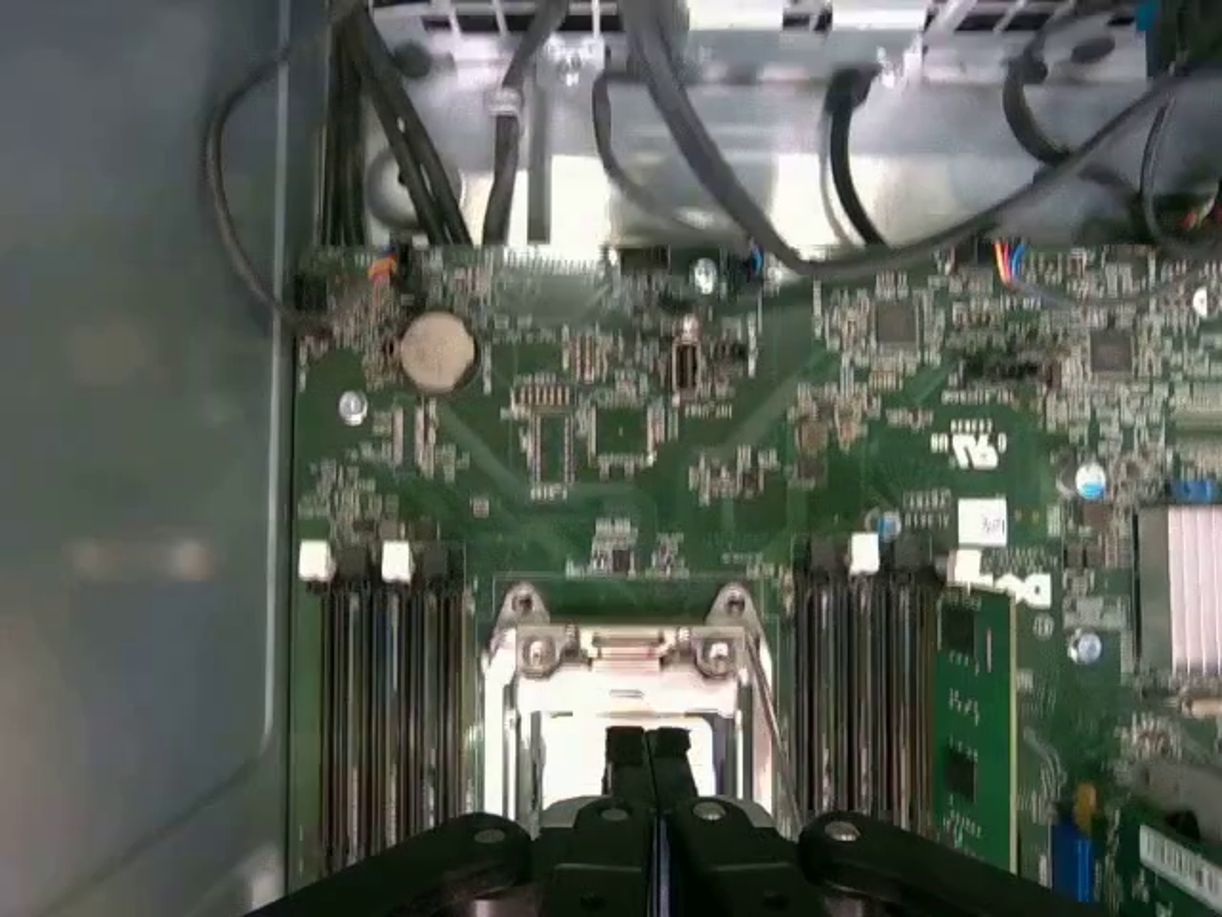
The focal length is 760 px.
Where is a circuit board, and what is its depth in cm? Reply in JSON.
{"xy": [961, 463], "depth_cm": 20.1}
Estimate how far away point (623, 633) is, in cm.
19.5
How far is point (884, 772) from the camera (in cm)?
19.5
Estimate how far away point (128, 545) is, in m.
0.141
